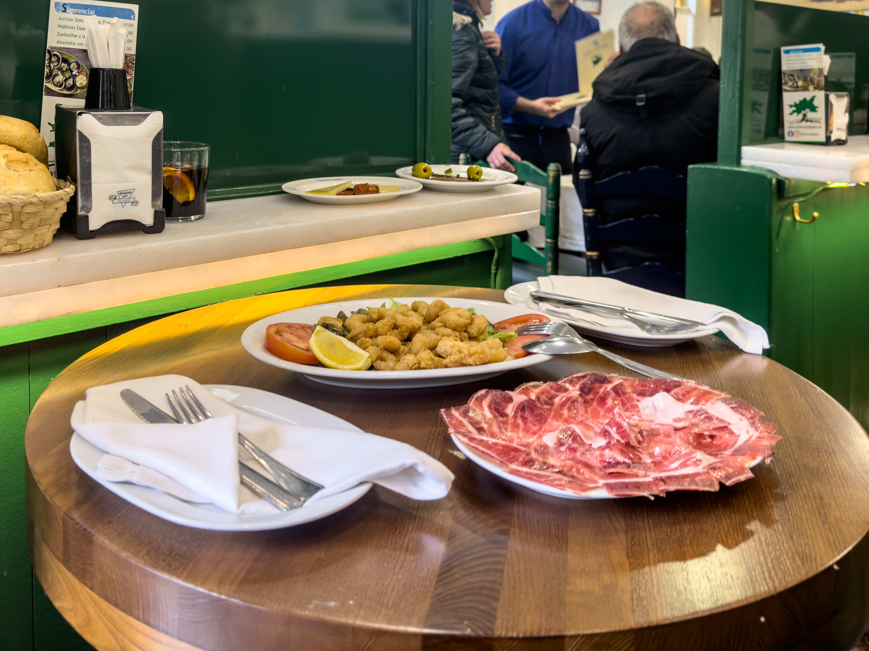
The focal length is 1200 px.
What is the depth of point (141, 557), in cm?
88.2
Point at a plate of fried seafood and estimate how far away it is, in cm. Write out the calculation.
Position in the image: (395, 341)
Edge pixels: (242, 344), (541, 336)
Size in the image = √((541 − 242)² + (344 − 336)²) = 299 px
Physical size ≈ 30.9 cm
Depth = focal length × physical size / size in the image = 1200 × 30.9 / 299 = 124.0 cm
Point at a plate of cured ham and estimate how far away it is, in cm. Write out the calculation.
Position in the image: (613, 435)
Edge pixels: (448, 427), (777, 440)
Size in the image = √((777 − 448)² + (440 − 427)²) = 329 px
Physical size ≈ 27.7 cm
Depth = focal length × physical size / size in the image = 1200 × 27.7 / 329 = 101.0 cm
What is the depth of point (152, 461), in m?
0.942
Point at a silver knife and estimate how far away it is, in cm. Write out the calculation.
Position in the image: (244, 469)
Edge pixels: (121, 392), (298, 507)
Size in the image = √((298 − 121)² + (507 − 392)²) = 211 px
Physical size ≈ 16.7 cm
Depth = focal length × physical size / size in the image = 1200 × 16.7 / 211 = 95.0 cm
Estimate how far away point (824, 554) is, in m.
0.888
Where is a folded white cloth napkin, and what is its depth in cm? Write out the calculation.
Position in the image: (220, 450)
Edge pixels: (74, 427), (452, 479)
Size in the image = √((452 − 74)² + (479 − 427)²) = 382 px
Physical size ≈ 30.5 cm
Depth = focal length × physical size / size in the image = 1200 × 30.5 / 382 = 95.8 cm
